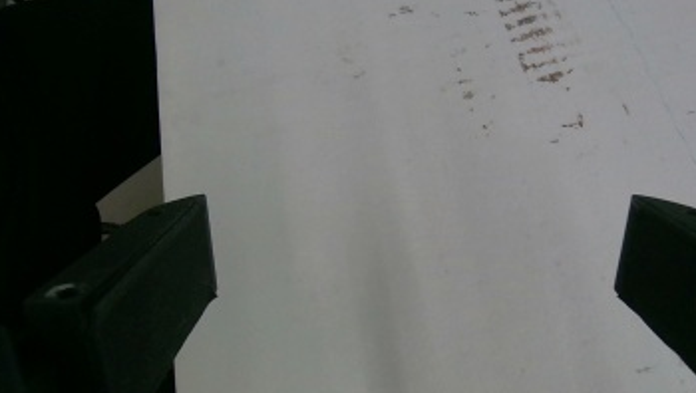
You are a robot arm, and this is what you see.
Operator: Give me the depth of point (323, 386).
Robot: roughly 8.4 in
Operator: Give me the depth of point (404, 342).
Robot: roughly 8.5 in
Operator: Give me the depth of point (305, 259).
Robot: roughly 9.2 in
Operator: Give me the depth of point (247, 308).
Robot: roughly 8.9 in
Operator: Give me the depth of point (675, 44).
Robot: roughly 10.2 in
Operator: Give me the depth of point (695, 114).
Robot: roughly 9.6 in
